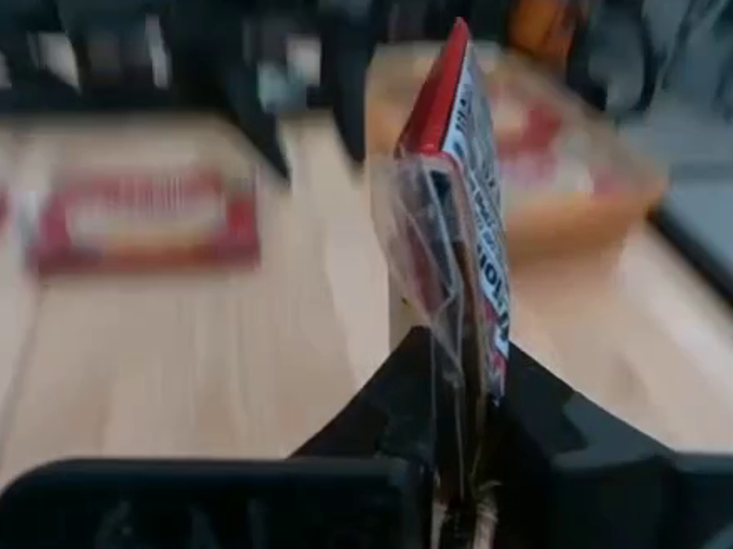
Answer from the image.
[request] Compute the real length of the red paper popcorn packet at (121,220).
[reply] 15.5 centimetres
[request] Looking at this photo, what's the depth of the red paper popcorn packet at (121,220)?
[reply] 39.0 centimetres
